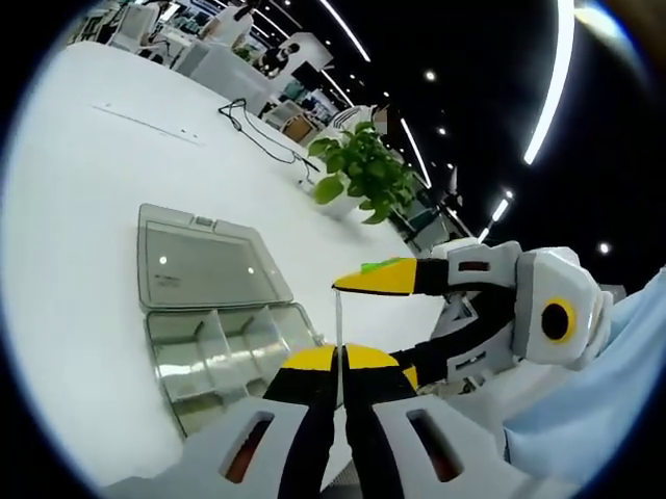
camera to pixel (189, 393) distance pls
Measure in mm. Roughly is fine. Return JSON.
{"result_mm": 111}

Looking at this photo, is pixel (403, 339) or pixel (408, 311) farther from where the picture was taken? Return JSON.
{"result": "pixel (408, 311)"}

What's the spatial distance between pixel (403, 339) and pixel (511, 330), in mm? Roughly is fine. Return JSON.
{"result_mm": 404}

